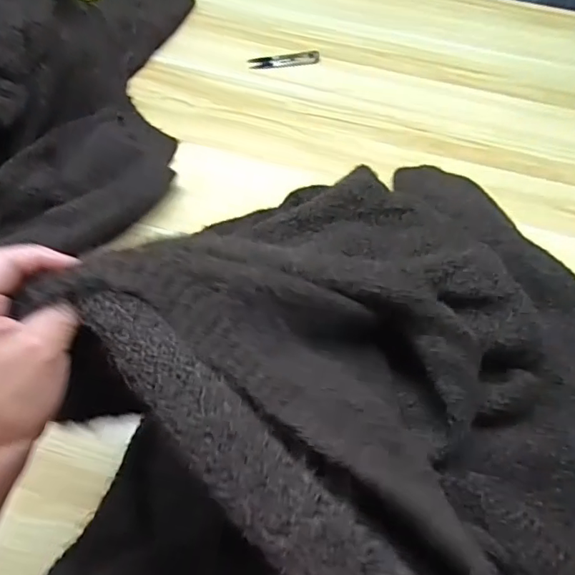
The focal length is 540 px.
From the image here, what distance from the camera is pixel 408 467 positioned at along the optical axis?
1.200 ft

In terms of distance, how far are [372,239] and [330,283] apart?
0.496ft

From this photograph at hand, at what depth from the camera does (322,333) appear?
0.41m

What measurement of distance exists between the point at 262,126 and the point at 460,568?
590 mm

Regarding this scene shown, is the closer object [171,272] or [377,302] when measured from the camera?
[171,272]

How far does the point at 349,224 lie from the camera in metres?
0.55

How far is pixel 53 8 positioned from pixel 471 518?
0.70 metres

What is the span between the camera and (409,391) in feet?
1.58

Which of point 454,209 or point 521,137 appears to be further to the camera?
point 521,137

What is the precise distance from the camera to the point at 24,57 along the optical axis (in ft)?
2.01

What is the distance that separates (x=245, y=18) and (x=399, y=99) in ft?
0.90

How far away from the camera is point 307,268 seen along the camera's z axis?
15.99 inches

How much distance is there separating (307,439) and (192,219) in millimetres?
397

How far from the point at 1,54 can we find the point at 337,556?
615 mm

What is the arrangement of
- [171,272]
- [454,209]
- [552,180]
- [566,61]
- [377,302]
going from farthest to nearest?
[566,61], [552,180], [454,209], [377,302], [171,272]

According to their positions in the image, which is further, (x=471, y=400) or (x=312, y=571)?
(x=471, y=400)

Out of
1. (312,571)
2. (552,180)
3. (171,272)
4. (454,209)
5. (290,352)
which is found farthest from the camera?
(552,180)

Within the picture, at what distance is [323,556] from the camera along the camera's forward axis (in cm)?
24.6

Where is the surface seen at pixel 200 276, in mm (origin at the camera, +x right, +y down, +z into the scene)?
(-55, -7, 344)

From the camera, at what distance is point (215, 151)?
0.71 meters

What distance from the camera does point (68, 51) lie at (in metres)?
0.65

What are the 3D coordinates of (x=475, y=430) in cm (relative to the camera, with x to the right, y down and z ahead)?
(16.8, 12.7, 48.4)

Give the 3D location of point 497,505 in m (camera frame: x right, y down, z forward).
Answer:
(0.174, 0.181, 0.450)
